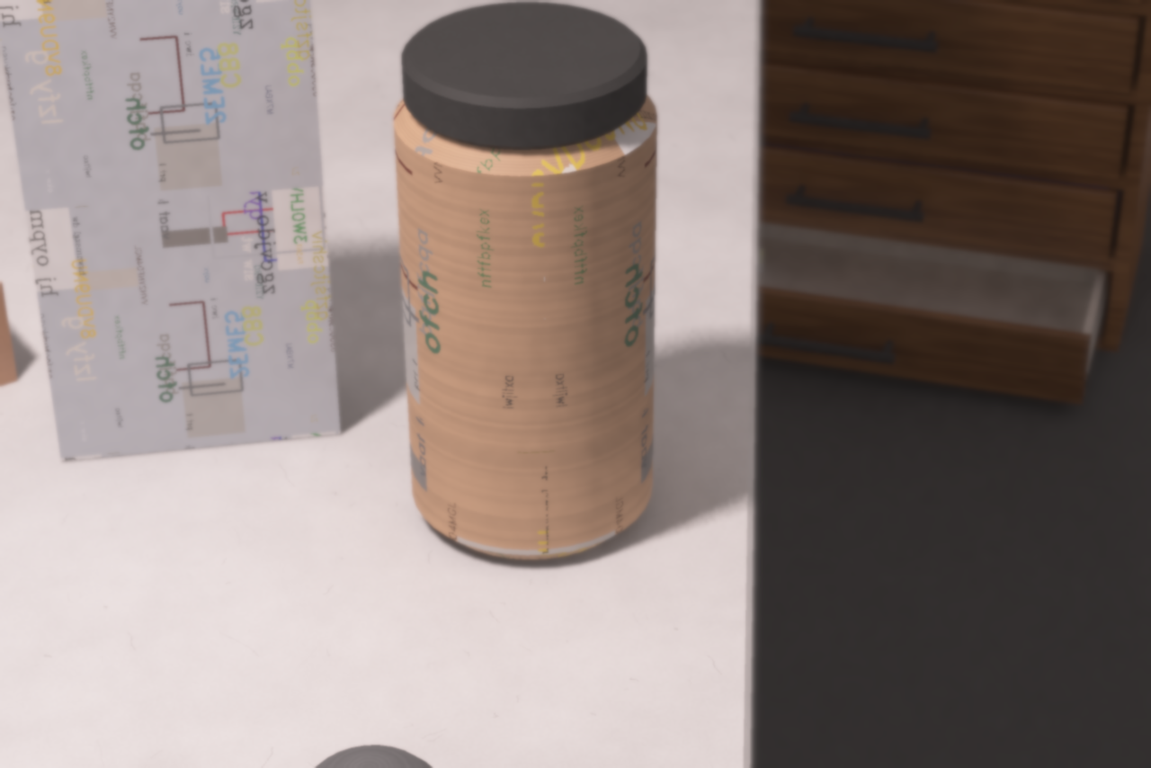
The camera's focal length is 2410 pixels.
How far from the camera would you say the jar at pixel 528,275 is in inches? Return JSON. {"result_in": 25.3}
How far from the camera would you say pixel 1084,601 is in inches? Return JSON. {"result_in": 85.6}
How far from the camera would you say pixel 445,514 is in inches? Return JSON. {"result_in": 27.4}
